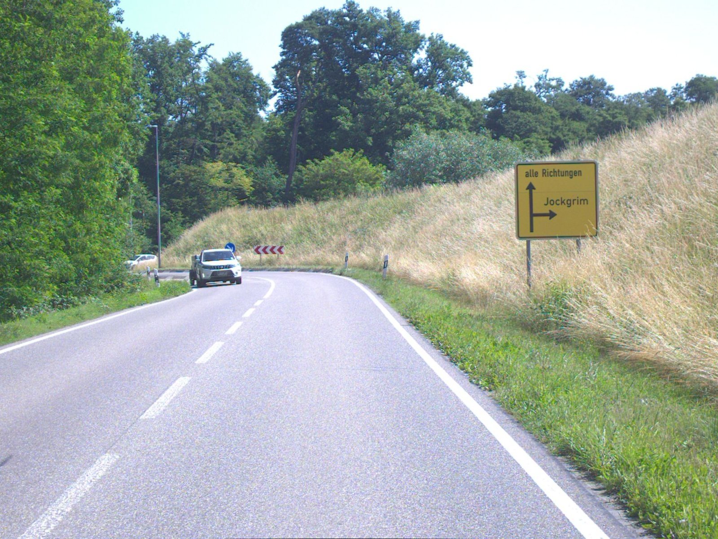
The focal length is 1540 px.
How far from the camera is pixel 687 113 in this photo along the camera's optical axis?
42.5 metres

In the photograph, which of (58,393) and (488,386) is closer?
(58,393)

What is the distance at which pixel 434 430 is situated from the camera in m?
12.3

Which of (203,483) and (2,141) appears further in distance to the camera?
(2,141)

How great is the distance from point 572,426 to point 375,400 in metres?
3.21

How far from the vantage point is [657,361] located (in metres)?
16.3

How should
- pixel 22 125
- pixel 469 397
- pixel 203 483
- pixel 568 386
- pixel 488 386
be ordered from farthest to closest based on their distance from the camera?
pixel 22 125, pixel 488 386, pixel 469 397, pixel 568 386, pixel 203 483

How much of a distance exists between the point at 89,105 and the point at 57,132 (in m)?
5.18

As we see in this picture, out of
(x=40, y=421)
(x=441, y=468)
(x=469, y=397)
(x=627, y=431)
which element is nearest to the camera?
(x=441, y=468)

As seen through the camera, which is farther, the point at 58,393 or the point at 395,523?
the point at 58,393

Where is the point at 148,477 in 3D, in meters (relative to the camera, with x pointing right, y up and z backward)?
(-1.33, -1.30, -9.70)

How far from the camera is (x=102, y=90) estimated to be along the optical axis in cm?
4347

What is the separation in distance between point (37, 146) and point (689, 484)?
27.9 m

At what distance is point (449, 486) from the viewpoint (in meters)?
9.41

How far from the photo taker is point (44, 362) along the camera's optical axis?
1849 cm

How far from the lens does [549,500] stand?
29.5ft

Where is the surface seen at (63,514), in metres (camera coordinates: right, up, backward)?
(-1.60, -1.32, -8.34)

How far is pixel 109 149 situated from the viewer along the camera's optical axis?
45084 millimetres

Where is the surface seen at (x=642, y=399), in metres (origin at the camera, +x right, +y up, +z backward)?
(2.37, -1.08, -12.91)

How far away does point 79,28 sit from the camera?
37.6m

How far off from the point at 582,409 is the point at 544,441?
54 centimetres

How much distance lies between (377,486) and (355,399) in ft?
16.6

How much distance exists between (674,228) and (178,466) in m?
13.9
